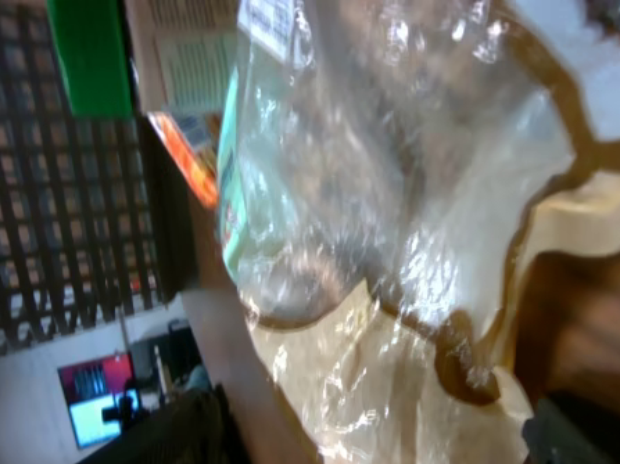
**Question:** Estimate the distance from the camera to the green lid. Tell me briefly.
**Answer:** Its depth is about 17.7 centimetres.

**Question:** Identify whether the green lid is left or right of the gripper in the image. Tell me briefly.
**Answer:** Left for the green lid.

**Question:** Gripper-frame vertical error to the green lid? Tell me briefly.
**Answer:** Nudge it 7.9 centimetres up.

